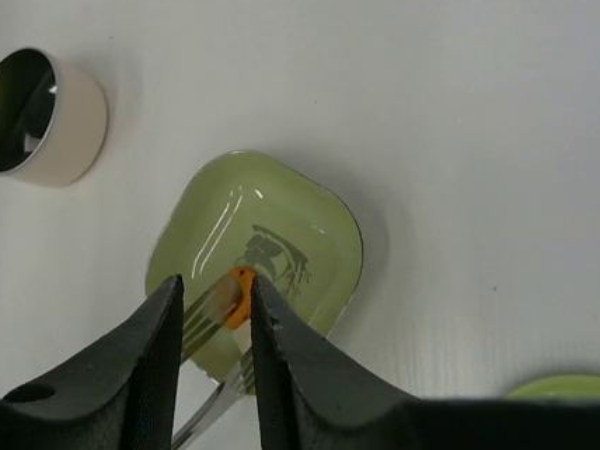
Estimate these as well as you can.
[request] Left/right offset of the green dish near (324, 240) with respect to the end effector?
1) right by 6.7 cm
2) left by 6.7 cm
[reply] 1
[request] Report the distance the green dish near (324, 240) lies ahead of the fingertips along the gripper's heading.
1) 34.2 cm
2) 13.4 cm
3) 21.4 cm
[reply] 2
